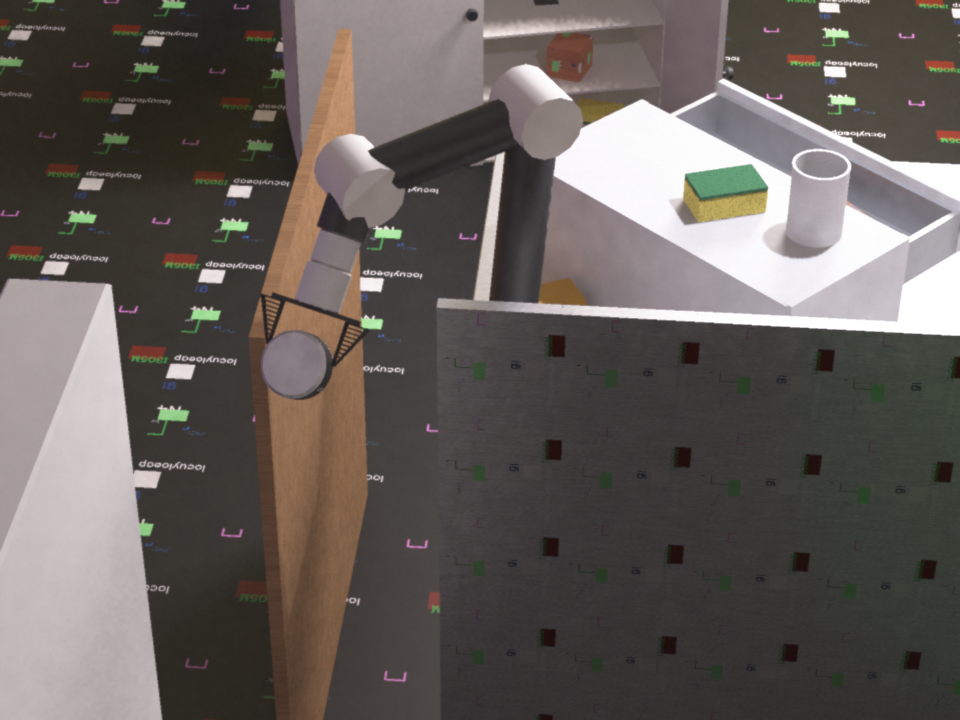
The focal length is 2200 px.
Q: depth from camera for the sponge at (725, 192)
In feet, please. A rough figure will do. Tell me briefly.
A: It's roughly 10 feet from the lens.
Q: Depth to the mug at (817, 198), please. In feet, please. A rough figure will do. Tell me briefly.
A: About 9 feet from the camera.
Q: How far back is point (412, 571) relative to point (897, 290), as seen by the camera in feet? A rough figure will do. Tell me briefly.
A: 3 feet farther.
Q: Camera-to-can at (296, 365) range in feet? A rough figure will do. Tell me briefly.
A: Estimated at 9 feet.
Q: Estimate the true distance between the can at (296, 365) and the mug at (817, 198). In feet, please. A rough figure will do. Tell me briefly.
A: The distance is about 2 feet.
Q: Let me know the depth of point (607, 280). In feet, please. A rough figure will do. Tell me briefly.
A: Somewhere near 10 feet.
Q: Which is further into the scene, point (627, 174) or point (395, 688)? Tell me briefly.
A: Point (395, 688) sits farther back.
